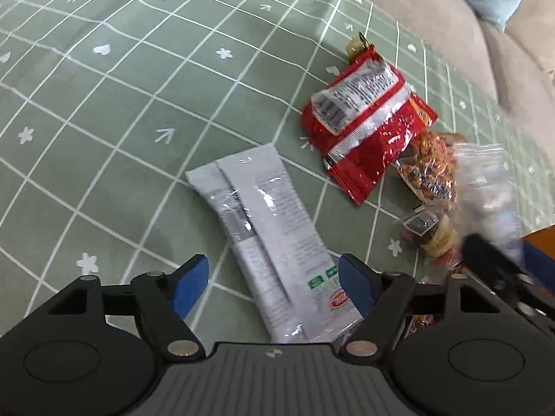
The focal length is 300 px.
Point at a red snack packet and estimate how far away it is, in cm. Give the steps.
Position in the image: (363, 120)
Edges: (328, 85), (397, 157)
Size in the image = √((397 − 328)² + (157 − 85)²) = 100 px
Real size ≈ 7.8 cm
Distance from the camera = focal length × real size ÷ size in the image = 300 × 7.8 ÷ 100 = 23.4 cm
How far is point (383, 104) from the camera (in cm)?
21.9
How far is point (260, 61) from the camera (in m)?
0.252
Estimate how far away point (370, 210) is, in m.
0.227
